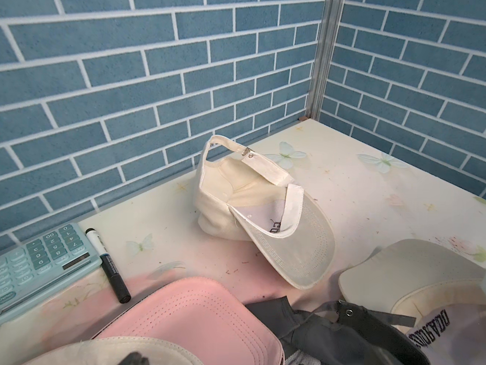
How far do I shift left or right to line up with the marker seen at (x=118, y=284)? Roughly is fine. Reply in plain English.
Measured sideways from the fingers, the position of the marker seen at (x=118, y=284) is 7 in left.
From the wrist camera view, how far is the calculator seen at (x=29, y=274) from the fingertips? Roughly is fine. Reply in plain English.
From the end effector fingertips to the calculator seen at (x=29, y=274) it is 15 in.
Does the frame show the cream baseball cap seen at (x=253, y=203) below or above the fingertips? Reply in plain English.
In the frame, the cream baseball cap seen at (x=253, y=203) is above the fingertips.
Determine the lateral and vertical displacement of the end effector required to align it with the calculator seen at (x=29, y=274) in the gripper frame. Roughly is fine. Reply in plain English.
To center the calculator seen at (x=29, y=274) on the tool axis, the gripper moves 12 in left and 5 in down.
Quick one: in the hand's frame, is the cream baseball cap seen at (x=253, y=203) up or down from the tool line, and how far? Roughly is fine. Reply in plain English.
The up/down offset of the cream baseball cap seen at (x=253, y=203) from the tool axis, in the gripper's own frame, is 4 in down.
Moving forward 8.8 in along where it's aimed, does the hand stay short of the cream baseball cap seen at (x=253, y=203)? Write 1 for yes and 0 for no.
1
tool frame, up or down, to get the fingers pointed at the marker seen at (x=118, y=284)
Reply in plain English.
In the gripper's frame, pointing straight at the marker seen at (x=118, y=284) requires the gripper to move down.
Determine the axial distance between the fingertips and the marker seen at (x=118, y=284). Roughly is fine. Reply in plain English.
Along where the gripper points, the separation between its tips and the marker seen at (x=118, y=284) is 8 in.
